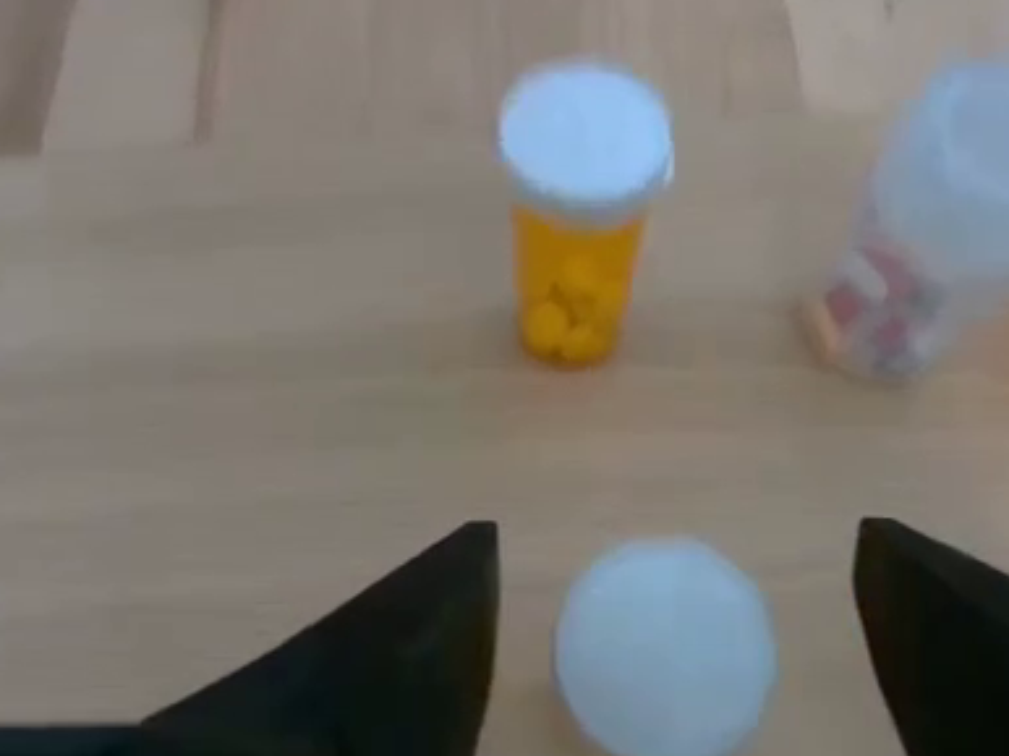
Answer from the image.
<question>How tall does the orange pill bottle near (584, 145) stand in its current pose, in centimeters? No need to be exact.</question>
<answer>6 cm.</answer>
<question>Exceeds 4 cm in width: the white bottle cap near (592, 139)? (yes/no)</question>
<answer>No.</answer>
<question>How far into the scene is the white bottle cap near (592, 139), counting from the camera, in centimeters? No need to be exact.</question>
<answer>13 cm.</answer>
